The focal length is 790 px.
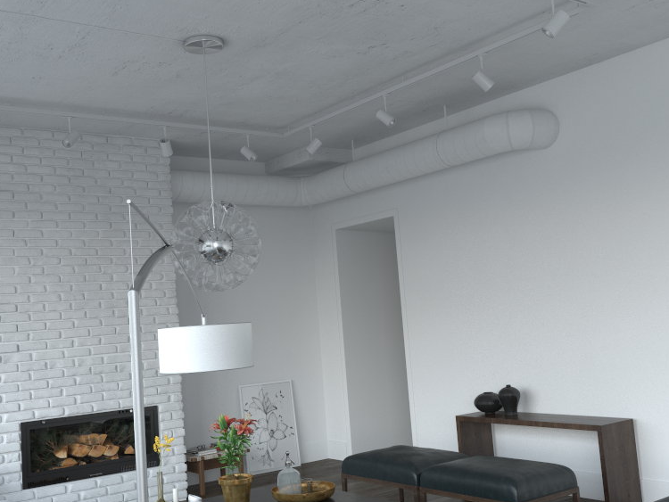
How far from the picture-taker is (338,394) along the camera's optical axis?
333 inches

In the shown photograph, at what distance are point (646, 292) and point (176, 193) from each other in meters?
4.13

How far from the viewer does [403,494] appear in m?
6.29

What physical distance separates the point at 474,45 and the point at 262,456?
4668mm

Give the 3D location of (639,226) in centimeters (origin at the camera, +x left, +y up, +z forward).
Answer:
(-216, 17, 569)

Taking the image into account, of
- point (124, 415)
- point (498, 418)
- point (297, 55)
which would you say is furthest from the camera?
point (124, 415)

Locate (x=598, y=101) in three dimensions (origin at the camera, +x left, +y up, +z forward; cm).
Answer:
(-197, 112, 594)

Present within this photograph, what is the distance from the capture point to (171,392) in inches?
273

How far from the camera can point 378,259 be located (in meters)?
8.83

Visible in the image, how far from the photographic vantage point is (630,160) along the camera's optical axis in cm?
574

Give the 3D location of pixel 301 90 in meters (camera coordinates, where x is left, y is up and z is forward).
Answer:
(0.26, 1.23, 6.03)

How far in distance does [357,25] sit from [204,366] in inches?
95.9

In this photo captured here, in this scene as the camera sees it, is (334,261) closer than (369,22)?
No

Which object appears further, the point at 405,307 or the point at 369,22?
the point at 405,307

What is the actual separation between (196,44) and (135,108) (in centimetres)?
154

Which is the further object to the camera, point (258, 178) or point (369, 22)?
point (258, 178)

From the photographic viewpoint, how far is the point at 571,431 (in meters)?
6.15

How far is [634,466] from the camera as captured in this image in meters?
5.63

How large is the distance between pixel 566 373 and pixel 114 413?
3681 mm

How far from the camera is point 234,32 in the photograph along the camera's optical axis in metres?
4.75

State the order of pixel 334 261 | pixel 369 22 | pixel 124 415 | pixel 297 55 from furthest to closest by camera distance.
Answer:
pixel 334 261, pixel 124 415, pixel 297 55, pixel 369 22

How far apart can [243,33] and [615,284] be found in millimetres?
3218

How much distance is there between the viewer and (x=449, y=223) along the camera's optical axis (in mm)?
7160
